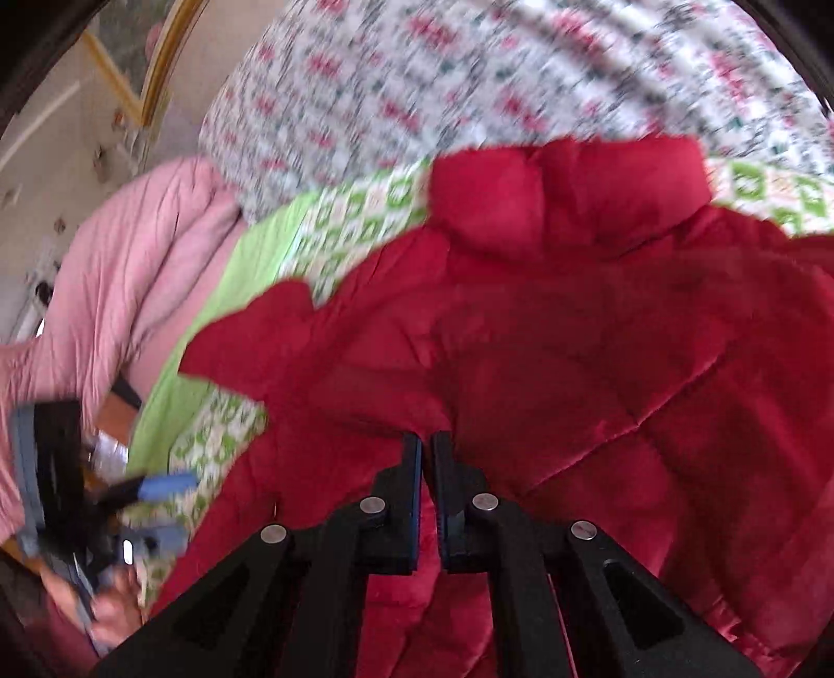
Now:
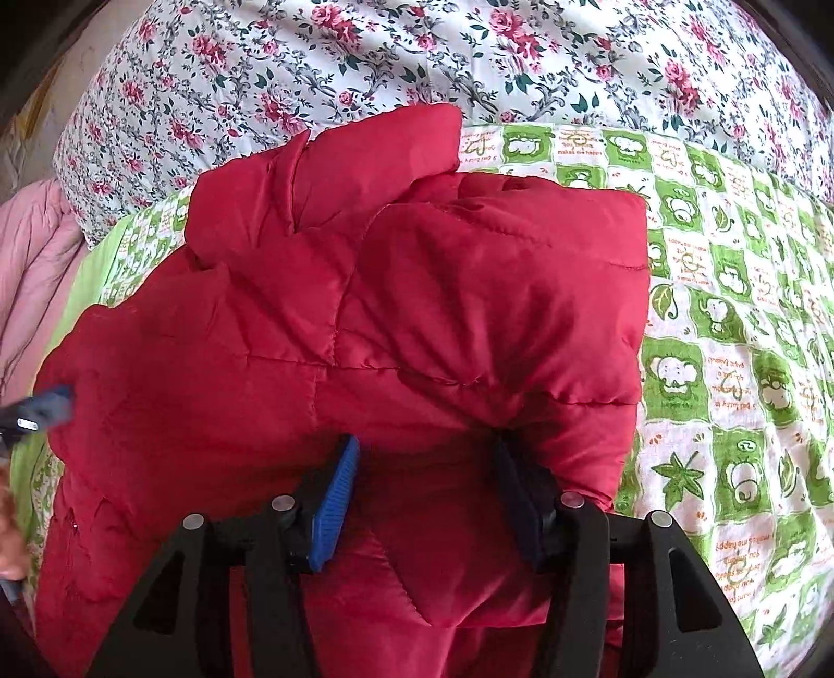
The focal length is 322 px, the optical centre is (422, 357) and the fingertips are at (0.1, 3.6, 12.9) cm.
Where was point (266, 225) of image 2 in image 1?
[553, 223]
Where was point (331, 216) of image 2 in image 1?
[629, 229]
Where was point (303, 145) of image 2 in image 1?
[577, 149]
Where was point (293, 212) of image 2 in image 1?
[589, 216]
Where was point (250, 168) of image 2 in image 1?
[516, 161]
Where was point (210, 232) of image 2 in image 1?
[482, 217]
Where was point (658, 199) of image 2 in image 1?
out of view
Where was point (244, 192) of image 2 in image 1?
[515, 184]
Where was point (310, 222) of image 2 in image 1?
[610, 232]
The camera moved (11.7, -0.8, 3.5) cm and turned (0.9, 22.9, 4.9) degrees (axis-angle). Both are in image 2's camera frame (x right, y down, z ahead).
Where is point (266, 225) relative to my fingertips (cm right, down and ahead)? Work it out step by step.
Match in image 1: (553, 223)
Lens distortion: too large to triangulate
Depth ≈ 20.8 cm
Right of the camera ≈ -11.8 cm
Down from the camera ≈ -10.0 cm
From the fingertips = (right, down, depth) - fingertips = (-11.8, -10.0, 20.8) - (0.1, 3.6, 12.9) = (-11.9, -13.6, 7.9) cm
Between the fingers? no
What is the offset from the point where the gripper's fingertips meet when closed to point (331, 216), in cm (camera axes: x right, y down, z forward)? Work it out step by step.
Match in image 1: (629, 229)
Lens distortion: too large to triangulate
Depth ≈ 18.6 cm
Right of the camera ≈ -5.9 cm
Down from the camera ≈ -9.0 cm
From the fingertips = (right, down, depth) - fingertips = (-5.9, -9.0, 18.6) - (0.1, 3.6, 12.9) = (-6.0, -12.6, 5.7) cm
Between the fingers? no
